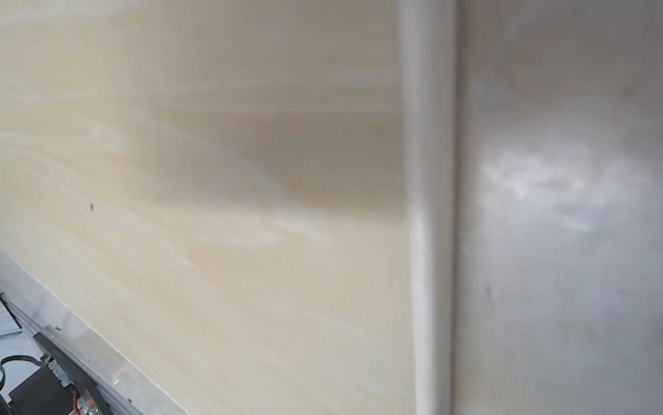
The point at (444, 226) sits 2.8 inches from the camera.
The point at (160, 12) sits 2.9 inches from the camera.
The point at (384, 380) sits 3.9 inches from the camera.
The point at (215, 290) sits 4.9 inches from the camera.
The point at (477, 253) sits 2.8 inches from the camera.
